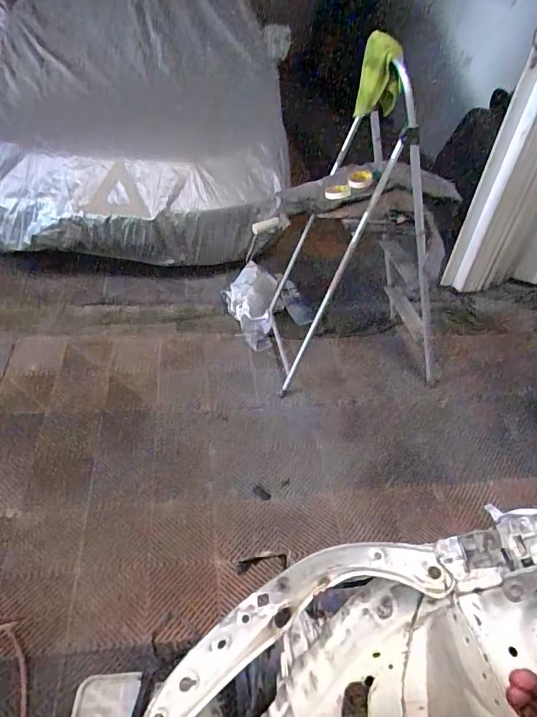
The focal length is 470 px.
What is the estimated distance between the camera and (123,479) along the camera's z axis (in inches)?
63.88

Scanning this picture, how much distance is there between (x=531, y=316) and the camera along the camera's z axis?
8.054ft

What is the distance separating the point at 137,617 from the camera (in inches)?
51.78

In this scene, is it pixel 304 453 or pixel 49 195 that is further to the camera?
pixel 49 195

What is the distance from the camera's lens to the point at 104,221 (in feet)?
6.61

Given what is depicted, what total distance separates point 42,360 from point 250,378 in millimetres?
862

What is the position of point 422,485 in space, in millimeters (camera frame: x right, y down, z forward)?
(559, 461, 1706)

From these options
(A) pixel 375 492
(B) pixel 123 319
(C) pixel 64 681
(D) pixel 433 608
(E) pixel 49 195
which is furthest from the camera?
(B) pixel 123 319

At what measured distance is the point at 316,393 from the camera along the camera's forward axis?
76.51 inches

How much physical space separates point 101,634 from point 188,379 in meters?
0.94

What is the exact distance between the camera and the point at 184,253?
216.9cm

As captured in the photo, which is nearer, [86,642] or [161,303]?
[86,642]

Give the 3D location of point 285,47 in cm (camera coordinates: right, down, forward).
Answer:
(7.3, -133.3, 201.6)

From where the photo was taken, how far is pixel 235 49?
214.2 centimetres

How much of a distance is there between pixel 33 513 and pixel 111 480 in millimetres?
251

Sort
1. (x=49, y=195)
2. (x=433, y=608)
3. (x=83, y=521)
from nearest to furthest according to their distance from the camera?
(x=433, y=608) → (x=83, y=521) → (x=49, y=195)

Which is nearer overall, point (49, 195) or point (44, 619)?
point (44, 619)

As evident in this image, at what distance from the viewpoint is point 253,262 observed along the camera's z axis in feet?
8.03

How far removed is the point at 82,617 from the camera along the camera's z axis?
1.30 m

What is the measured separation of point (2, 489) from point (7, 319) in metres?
1.11

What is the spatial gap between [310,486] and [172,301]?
47.20 inches

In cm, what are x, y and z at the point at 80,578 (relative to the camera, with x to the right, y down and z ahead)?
(-54.2, 63.2, 135.6)

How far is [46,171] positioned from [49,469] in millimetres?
1205
